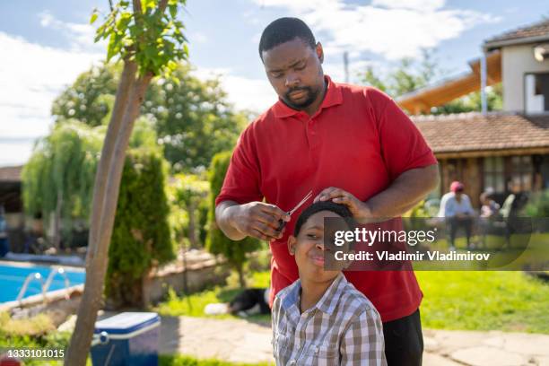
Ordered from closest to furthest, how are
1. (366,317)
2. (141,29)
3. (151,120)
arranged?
1. (366,317)
2. (141,29)
3. (151,120)

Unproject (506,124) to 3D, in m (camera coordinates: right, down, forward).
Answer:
(6.06, -1.53, 14.26)

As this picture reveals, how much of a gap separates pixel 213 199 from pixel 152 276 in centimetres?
152

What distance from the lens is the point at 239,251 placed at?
8398mm

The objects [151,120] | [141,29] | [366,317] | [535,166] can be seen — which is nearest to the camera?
[366,317]

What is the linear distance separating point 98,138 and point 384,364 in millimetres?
17514

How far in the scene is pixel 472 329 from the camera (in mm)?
5492

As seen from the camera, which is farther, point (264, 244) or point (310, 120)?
point (264, 244)

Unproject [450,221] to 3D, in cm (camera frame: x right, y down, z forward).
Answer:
(82, 18, 253)

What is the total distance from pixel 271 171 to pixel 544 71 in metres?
14.7

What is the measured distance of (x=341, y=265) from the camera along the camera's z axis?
179 centimetres

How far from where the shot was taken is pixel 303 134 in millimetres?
1926

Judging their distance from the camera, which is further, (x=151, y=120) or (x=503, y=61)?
(x=151, y=120)

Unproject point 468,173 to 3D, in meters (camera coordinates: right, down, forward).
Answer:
(5.12, -0.25, 14.39)

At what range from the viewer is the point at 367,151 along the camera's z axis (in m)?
1.86

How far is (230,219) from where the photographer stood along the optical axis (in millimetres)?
1850

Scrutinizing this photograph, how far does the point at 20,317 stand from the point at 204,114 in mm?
23855

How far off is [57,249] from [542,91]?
49.1ft

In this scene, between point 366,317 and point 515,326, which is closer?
point 366,317

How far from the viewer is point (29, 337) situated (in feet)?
17.1

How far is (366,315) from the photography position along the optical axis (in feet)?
5.63

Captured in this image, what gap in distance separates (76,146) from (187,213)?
4.85m

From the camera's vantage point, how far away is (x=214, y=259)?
985 centimetres
